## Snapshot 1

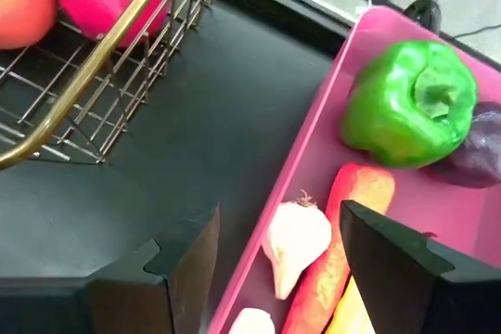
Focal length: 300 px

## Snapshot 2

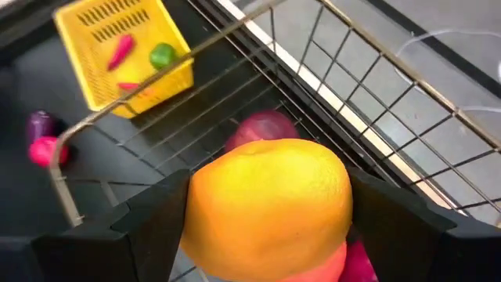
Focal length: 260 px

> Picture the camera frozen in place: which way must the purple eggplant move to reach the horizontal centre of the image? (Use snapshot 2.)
right
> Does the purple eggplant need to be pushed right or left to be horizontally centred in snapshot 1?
left
